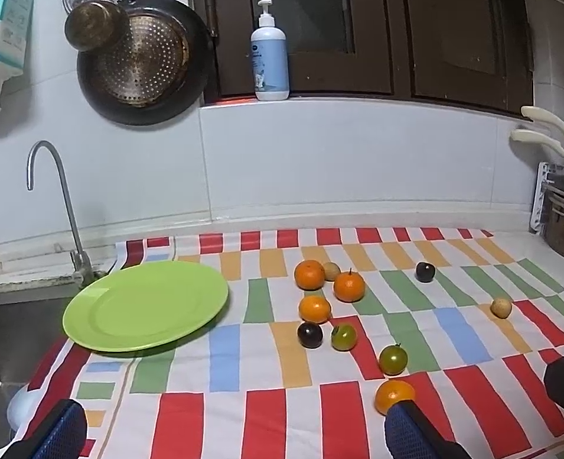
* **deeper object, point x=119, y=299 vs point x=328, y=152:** point x=328, y=152
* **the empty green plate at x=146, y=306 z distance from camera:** 44cm
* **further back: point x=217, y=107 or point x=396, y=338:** point x=217, y=107
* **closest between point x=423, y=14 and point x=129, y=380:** point x=129, y=380
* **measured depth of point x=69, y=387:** 30cm
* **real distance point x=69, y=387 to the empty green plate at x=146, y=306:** 16cm
